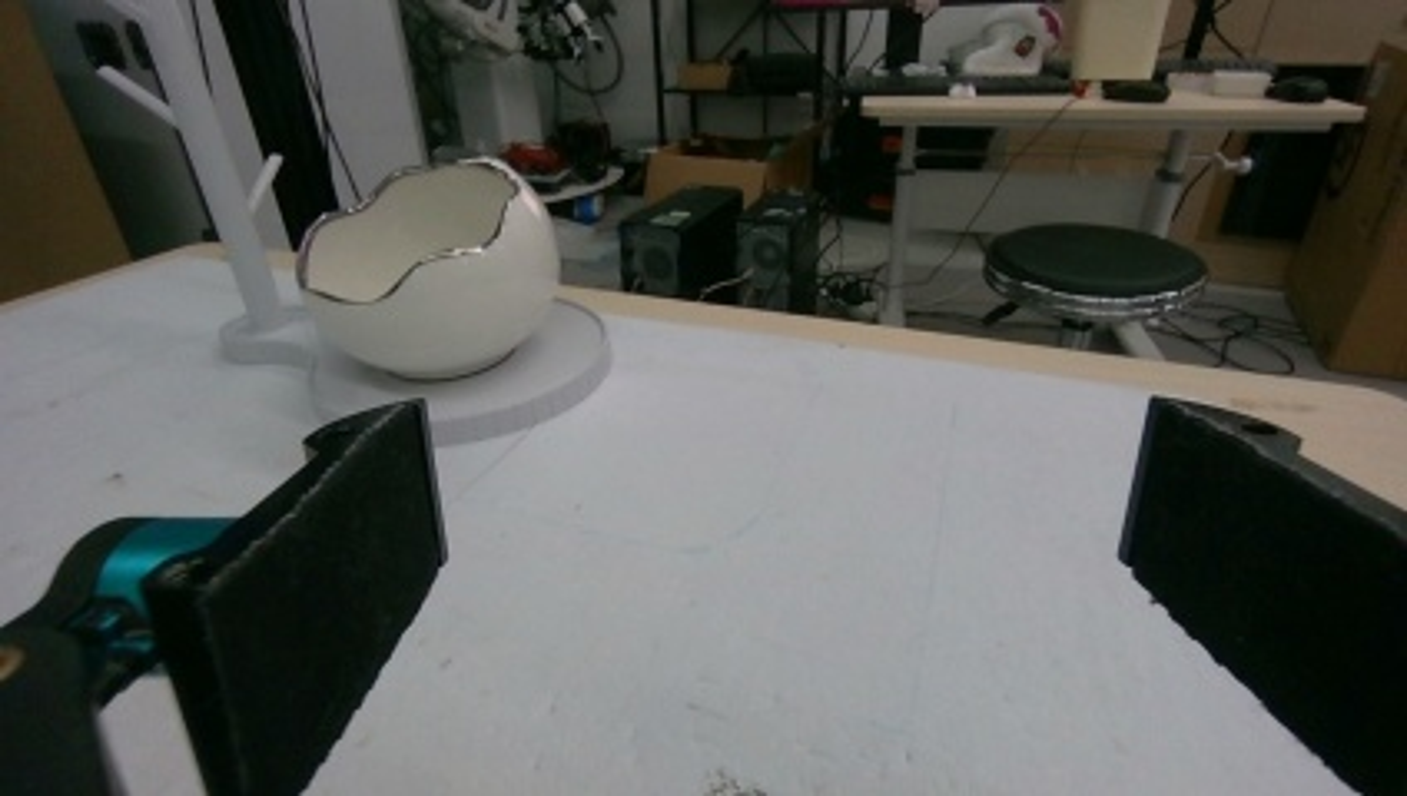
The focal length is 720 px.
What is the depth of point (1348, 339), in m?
1.592
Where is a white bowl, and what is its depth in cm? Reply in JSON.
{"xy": [433, 263], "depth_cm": 33.2}
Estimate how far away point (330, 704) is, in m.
0.067
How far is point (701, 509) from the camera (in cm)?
31.2
